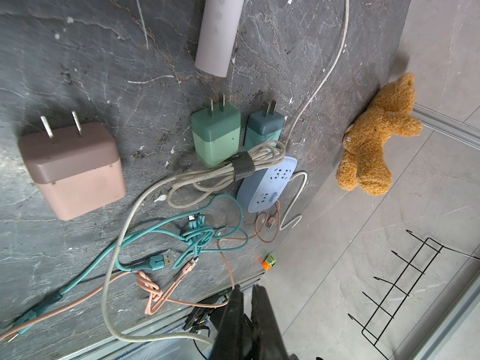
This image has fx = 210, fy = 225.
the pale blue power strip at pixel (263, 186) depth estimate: 30.4 centimetres
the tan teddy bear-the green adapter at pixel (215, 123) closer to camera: The green adapter
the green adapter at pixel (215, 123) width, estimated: 4.3 centimetres
